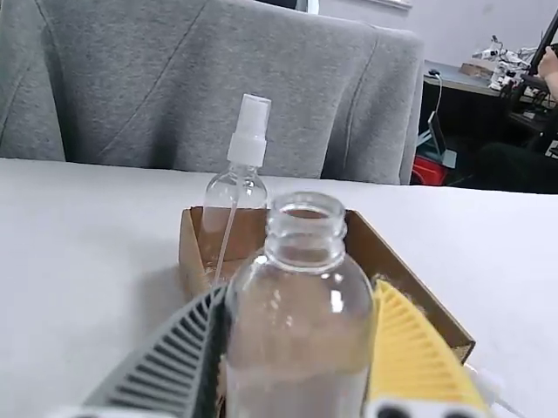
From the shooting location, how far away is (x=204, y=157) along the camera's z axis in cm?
49.9

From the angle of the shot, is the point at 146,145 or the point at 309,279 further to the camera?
the point at 146,145

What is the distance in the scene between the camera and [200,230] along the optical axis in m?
0.30

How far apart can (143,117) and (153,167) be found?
0.07 metres

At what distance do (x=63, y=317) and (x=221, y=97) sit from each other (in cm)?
29.6

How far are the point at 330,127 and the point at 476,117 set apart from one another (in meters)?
1.81

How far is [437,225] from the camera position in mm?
494

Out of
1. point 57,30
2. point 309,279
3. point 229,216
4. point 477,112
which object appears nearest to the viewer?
point 309,279

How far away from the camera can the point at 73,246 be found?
0.33 metres

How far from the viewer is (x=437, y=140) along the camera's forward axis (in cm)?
200.0

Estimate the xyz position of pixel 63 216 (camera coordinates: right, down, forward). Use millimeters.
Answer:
(-200, 6, 364)

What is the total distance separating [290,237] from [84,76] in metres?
0.44

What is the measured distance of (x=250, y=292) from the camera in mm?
98

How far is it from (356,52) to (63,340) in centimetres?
42.6

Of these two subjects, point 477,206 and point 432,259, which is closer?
point 432,259

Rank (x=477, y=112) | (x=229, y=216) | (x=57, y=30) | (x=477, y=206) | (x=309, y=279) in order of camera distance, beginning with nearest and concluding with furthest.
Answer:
(x=309, y=279)
(x=229, y=216)
(x=57, y=30)
(x=477, y=206)
(x=477, y=112)

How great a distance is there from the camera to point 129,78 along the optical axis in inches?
17.58

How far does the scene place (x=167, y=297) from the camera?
29.7 cm

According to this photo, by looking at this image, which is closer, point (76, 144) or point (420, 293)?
point (420, 293)

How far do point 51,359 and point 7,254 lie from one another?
0.12 metres

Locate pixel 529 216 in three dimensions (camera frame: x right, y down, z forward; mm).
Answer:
(354, 9, 562)

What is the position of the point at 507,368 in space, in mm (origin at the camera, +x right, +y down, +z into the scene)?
(177, 124, 306)

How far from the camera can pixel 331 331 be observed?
0.09 meters
